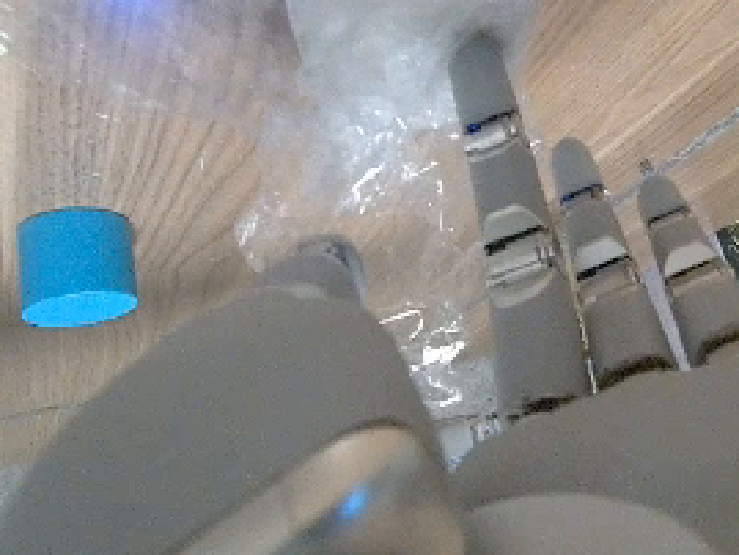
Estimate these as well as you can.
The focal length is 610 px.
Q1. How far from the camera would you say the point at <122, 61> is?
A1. 0.215 m

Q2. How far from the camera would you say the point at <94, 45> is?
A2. 0.208 m

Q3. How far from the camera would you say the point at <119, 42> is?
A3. 0.208 m

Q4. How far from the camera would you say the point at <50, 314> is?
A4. 0.303 m

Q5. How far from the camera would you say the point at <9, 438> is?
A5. 0.650 m

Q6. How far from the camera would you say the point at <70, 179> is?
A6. 0.275 m

